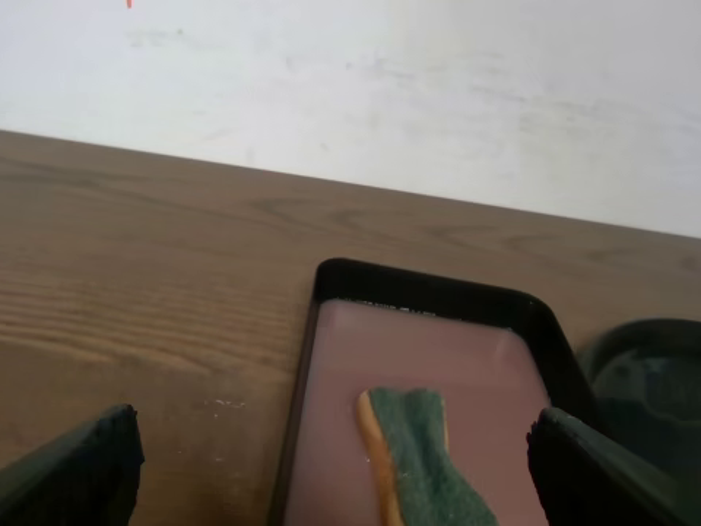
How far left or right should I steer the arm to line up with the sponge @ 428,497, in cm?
right by 4.5 centimeters
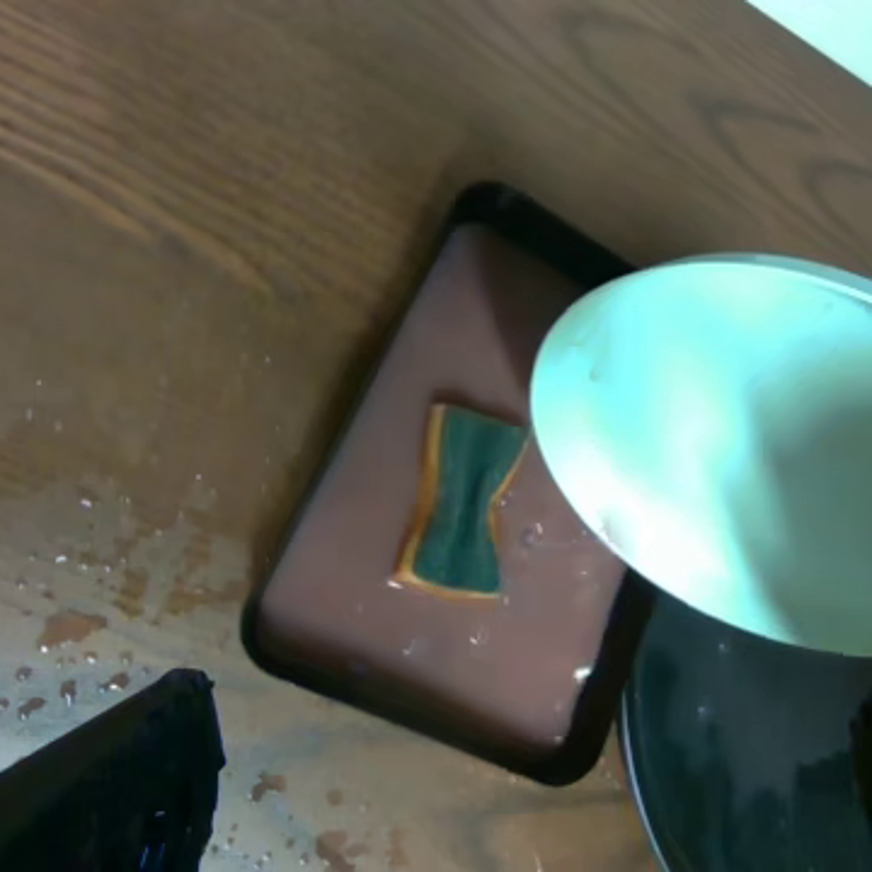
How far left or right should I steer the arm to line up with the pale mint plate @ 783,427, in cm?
right by 8.9 centimeters
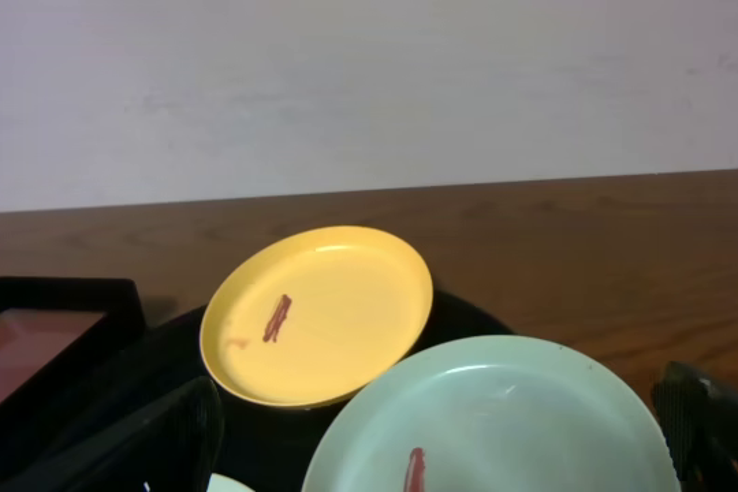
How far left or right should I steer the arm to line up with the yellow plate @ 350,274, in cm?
left by 6.9 centimeters
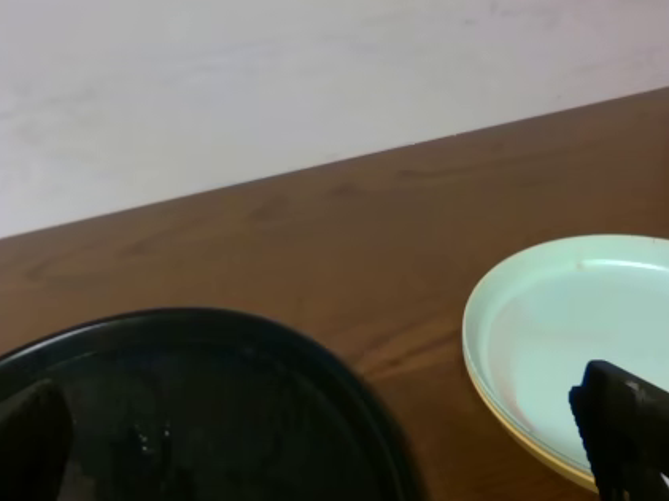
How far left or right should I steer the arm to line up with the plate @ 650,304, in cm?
right by 20.6 centimeters
